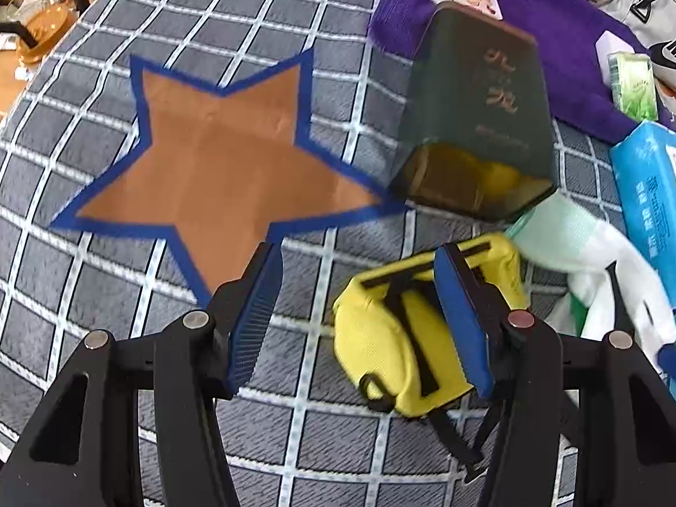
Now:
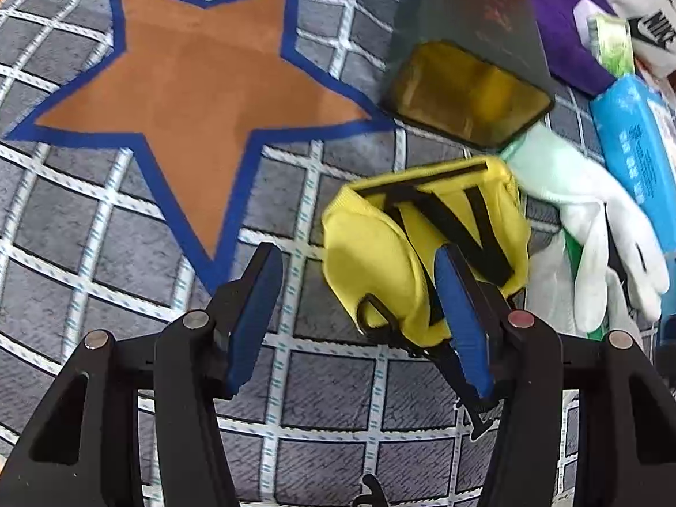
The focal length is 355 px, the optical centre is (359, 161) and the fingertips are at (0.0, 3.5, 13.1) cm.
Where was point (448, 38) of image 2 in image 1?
[446, 139]
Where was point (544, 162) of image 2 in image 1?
[552, 231]
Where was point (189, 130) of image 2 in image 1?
[214, 222]
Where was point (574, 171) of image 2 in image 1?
[583, 237]
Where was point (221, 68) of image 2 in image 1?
[240, 160]
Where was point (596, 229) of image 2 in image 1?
[601, 292]
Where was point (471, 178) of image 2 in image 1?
[473, 259]
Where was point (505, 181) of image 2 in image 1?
[507, 260]
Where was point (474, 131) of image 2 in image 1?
[483, 205]
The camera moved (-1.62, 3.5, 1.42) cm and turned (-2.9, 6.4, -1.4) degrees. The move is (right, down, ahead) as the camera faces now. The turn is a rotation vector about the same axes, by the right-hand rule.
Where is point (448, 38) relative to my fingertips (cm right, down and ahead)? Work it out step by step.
Match in image 1: (446, 139)
Lens distortion: too large to triangulate
Estimated depth: about 14.2 cm
Right of the camera: about 3.8 cm
Down from the camera: about -5.2 cm
From the fingertips = (right, down, depth) - fingertips = (3.8, -5.2, 14.2) - (0.0, 3.5, 13.1) = (3.8, -8.7, 1.1) cm
Between the fingers? no
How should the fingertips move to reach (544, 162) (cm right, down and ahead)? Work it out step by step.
Match in image 1: (552, 231)
Lens distortion: too large to triangulate
Estimated depth: about 20.1 cm
Right of the camera: about 11.6 cm
Down from the camera: about 0.1 cm
From the fingertips = (right, down, depth) - fingertips = (11.6, 0.1, 20.1) - (0.0, 3.5, 13.1) = (11.6, -3.4, 7.0) cm
Between the fingers? no
